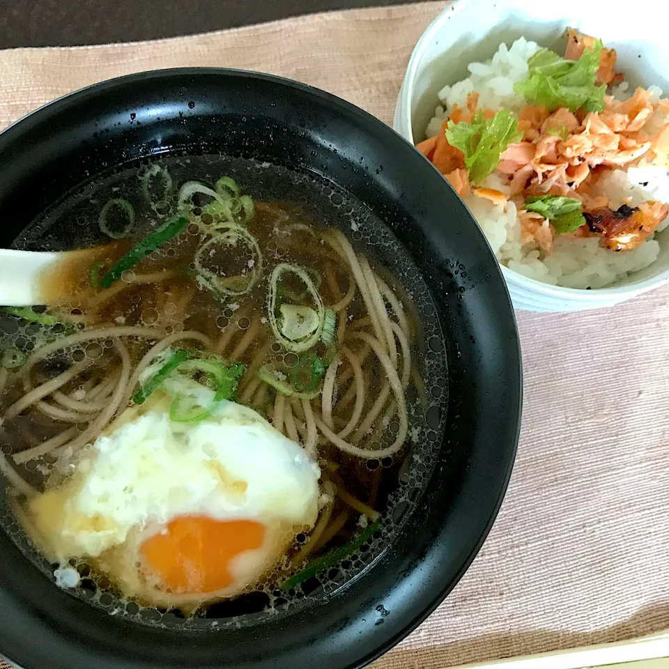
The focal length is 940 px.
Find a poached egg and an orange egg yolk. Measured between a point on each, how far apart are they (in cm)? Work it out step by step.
Poached egg: pixel (181, 503), depth ~ 30.1 cm
Orange egg yolk: pixel (199, 552), depth ~ 30.1 cm
Gap across the image ~ 1.6 cm
Depth gap = 30.1 - 30.1 = 0.0 cm
Straight-line distance = sqrt(gap across the image**2 + depth gap**2) = sqrt(1.6**2 + 0.0**2) = 1.6 cm
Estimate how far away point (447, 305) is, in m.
0.302
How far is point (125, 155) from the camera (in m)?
0.313
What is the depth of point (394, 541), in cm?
29.5
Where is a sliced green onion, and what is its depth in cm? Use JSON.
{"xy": [331, 558], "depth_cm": 29.9}
